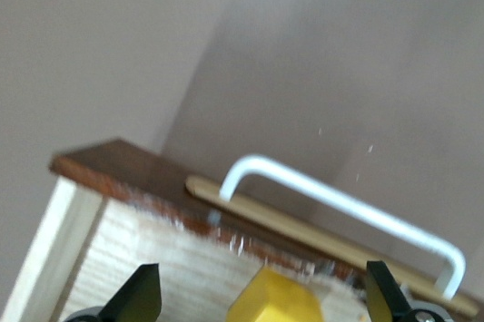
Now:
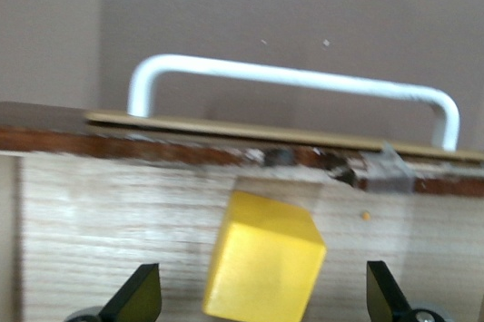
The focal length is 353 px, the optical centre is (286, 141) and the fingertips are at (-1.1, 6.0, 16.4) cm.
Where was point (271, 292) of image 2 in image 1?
out of view
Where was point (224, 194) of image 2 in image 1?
[258, 265]
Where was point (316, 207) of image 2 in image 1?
[326, 298]
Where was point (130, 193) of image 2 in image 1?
[185, 240]
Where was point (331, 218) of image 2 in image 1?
[335, 310]
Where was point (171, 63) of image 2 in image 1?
[260, 166]
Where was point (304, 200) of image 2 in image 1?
[319, 289]
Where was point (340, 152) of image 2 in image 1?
[368, 279]
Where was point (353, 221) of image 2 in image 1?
[351, 319]
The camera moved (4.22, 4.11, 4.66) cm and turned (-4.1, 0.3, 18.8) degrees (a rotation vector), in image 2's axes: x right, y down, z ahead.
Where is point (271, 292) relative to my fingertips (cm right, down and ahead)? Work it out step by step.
Match in image 1: out of view, so can't triangulate
Depth ≈ 17.1 cm
Right of the camera = (x − centre x) × depth / focal length = (271 − 286) × 17.1 / 353 = -0.7 cm
Down from the camera = (y − centre y) × depth / focal length = (292 − 141) × 17.1 / 353 = 7.3 cm
Offset = (right, down, depth) − fingertips = (-0.7, 7.3, 17.1) − (-1.1, 6.0, 16.4) = (0.4, 1.3, 0.7) cm
Between the fingers? maybe
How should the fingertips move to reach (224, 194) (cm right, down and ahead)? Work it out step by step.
Match in image 1: (258, 265)
Lens distortion: small
Without the rotation = (258, 265) rotated by (4.1, -0.3, -18.8) degrees = (293, 240)
Parallax in x = 293 − 224 = 69 px
Pixels from centre = 293 − 286 = 7 px
Depth = (focal length × move right − pixels from centre × move ahead) / parallax = (353 × 4.22 − 7 × 4.66) / 69 = (1489.66 − 32.62) / 69 = 1457.04 / 69 = 21.1 cm
Right of the camera = (x − centre x) × depth / focal length = (224 − 286) × 21.1 / 353 = -3.7 cm
Down from the camera = (y − centre y) × depth / focal length = (194 − 141) × 21.1 / 353 = 3.2 cm
Offset = (right, down, depth) − fingertips = (-3.7, 3.2, 21.1) − (-1.1, 6.0, 16.4) = (-2.6, -2.8, 4.7) cm
Between the fingers? no
